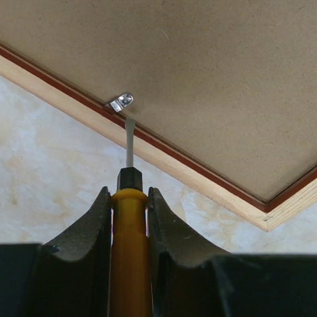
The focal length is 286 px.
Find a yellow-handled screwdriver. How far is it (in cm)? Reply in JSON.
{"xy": [130, 251], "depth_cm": 10.5}
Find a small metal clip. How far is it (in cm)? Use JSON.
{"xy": [119, 102], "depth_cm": 18.4}
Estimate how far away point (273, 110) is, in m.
0.161
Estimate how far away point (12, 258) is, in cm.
3.4
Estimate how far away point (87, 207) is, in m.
0.274
